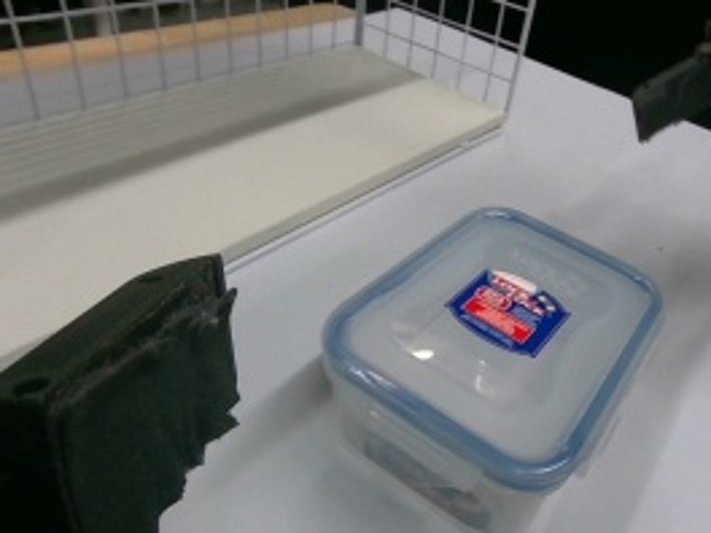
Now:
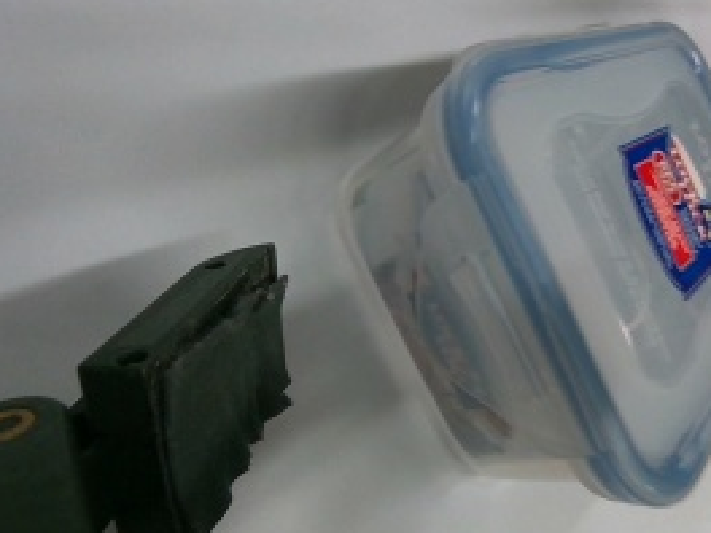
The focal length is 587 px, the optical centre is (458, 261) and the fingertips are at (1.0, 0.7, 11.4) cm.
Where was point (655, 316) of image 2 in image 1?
[508, 379]
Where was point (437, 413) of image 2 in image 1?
[447, 515]
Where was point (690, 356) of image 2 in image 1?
[553, 385]
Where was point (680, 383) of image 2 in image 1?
[547, 403]
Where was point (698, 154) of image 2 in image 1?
[524, 268]
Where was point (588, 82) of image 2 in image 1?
[415, 283]
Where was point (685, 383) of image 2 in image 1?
[552, 401]
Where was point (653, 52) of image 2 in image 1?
[467, 234]
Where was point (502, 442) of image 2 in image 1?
[481, 507]
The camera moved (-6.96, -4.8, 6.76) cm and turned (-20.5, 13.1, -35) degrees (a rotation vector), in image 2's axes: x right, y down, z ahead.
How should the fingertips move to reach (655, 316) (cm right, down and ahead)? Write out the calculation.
In image 1: (508, 379)
Lens distortion: small
Without the rotation = (508, 379) rotated by (20.5, -13.1, 35) degrees = (366, 145)
Parallax in x = 366 - 655 = -289 px
Pixels from centre = 366 - 458 = -92 px
Depth = (focal length · move right - pixels from centre · move ahead) / parallax = (587 · (-6.96) - (-92) · 6.76) / (-289) = (-4085.52 - (-621.92)) / (-289) = -3463.6 / (-289) = 12.0 cm
Right of the camera = (x - centre x) · depth / focal length = (655 - 458) · 12.0 / 587 = 4.0 cm
Down from the camera = (y - centre y) · depth / focal length = (316 - 261) · 12.0 / 587 = 1.1 cm
From the fingertips = (right, down, depth) - fingertips = (4.0, 1.1, 12.0) - (1.0, 0.7, 11.4) = (3.0, 0.4, 0.6) cm
Between the fingers? maybe
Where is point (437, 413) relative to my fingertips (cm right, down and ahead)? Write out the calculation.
In image 1: (447, 515)
Lens distortion: small
Without the rotation = (447, 515) rotated by (20.5, -13.1, 35) degrees = (242, 219)
Parallax in x = 242 - 437 = -195 px
Pixels from centre = 242 - 458 = -216 px
Depth = (focal length · move right - pixels from centre · move ahead) / parallax = (587 · (-6.96) - (-216) · 6.76) / (-195) = (-4085.52 - (-1460.16)) / (-195) = -2625.36 / (-195) = 13.5 cm
Right of the camera = (x - centre x) · depth / focal length = (437 - 458) · 13.5 / 587 = -0.5 cm
Down from the camera = (y - centre y) · depth / focal length = (413 - 261) · 13.5 / 587 = 3.5 cm
From the fingertips = (right, down, depth) - fingertips = (-0.5, 3.5, 13.5) - (1.0, 0.7, 11.4) = (-1.5, 2.8, 2.1) cm
Between the fingers? no
